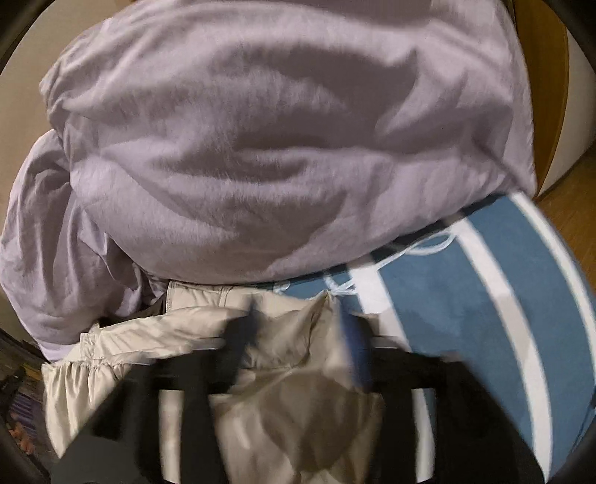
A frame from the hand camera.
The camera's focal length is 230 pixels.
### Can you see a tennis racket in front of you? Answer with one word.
No

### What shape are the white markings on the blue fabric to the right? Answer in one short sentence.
They are long, slightly curved stripes.

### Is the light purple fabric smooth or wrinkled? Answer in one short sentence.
The light purple fabric is wrinkled.

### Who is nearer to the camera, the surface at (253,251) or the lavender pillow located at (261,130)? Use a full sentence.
The surface at (253,251) and the lavender pillow located at (261,130) differ in depth, and the closer of them is the lavender pillow located at (261,130).

